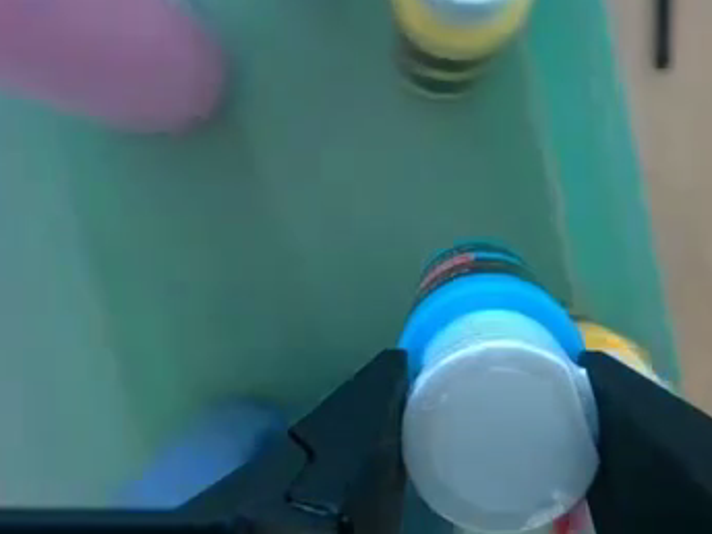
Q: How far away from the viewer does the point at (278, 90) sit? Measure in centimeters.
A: Approximately 23.6cm.
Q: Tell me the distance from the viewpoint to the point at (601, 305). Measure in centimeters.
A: Close to 23.5cm.
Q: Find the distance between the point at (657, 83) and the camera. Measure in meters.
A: That's 0.227m.
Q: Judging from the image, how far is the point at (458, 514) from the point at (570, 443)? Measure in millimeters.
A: ~17mm
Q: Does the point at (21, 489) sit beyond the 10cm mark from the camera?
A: yes
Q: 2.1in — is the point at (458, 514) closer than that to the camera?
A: no
